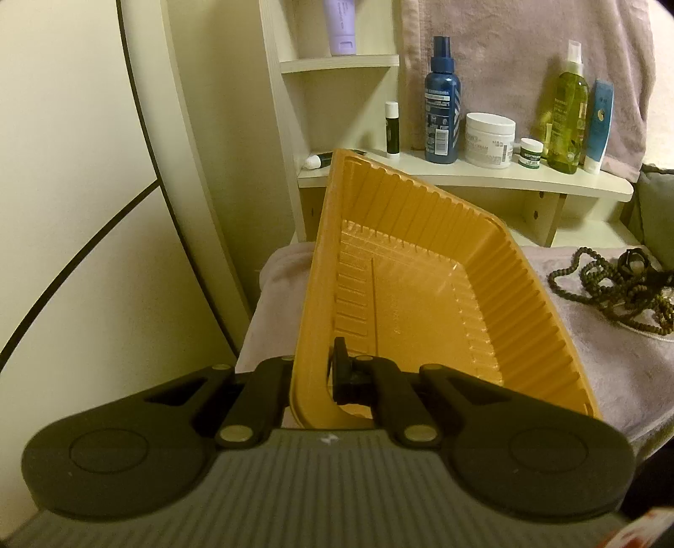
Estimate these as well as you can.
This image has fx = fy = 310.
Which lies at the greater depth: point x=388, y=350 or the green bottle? The green bottle
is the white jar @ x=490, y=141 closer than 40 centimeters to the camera Yes
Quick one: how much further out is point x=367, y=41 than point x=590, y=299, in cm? 4.1 centimeters
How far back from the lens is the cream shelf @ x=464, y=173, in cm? 32.1 centimeters
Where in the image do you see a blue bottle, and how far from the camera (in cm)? x=441, y=110, 30.0 centimeters
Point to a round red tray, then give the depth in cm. I can't see the round red tray here.
